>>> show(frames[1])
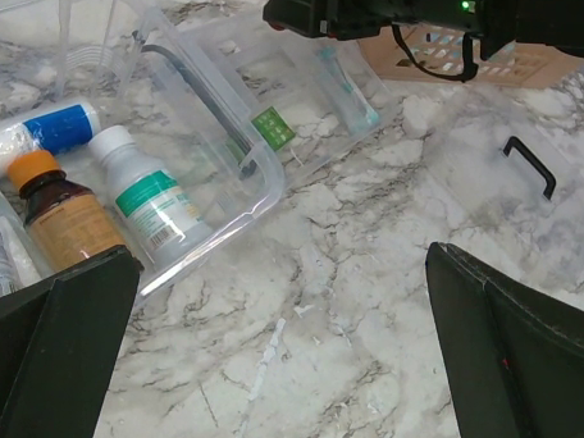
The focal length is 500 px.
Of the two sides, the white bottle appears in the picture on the left.
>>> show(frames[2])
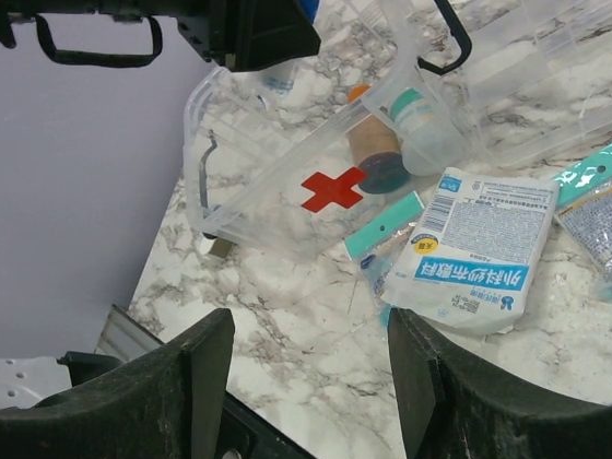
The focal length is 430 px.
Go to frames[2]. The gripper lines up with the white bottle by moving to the right.
